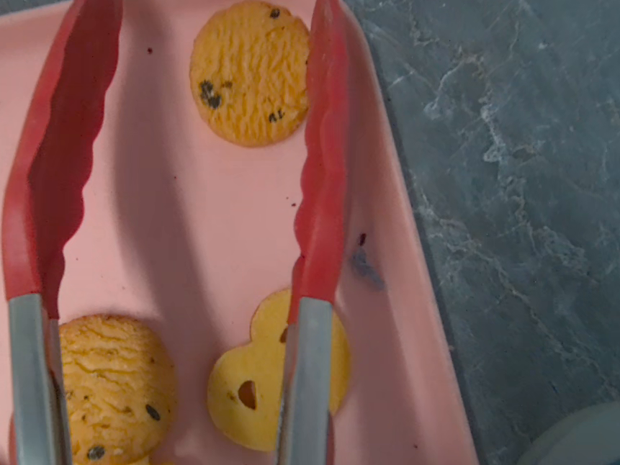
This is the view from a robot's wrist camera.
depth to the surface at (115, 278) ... 140 mm
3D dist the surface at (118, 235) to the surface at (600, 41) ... 181 mm
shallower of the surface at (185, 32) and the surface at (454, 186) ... the surface at (185, 32)
